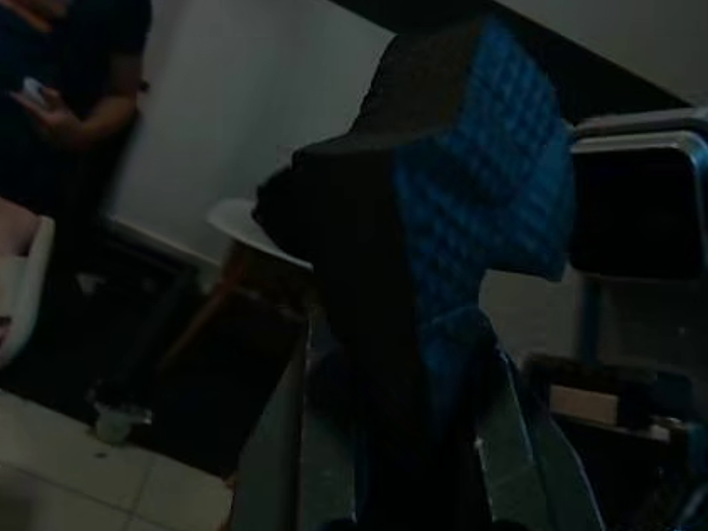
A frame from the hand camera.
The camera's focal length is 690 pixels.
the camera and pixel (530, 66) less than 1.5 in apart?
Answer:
Nope.
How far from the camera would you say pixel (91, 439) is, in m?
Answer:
1.317 m.
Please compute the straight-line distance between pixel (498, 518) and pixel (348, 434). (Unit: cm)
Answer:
Roughly 1.6 cm in a straight line.
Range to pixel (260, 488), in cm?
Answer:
About 7.0 cm.
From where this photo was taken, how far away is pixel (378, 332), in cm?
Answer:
7.5 cm from the camera.
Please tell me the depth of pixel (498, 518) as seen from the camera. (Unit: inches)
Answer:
It's about 2.6 in away.
